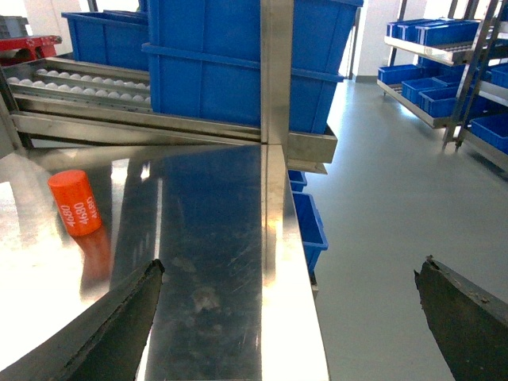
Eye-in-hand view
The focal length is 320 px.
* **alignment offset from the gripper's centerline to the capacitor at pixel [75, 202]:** 26 cm left, 15 cm down.
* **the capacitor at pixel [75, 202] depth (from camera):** 42 cm.
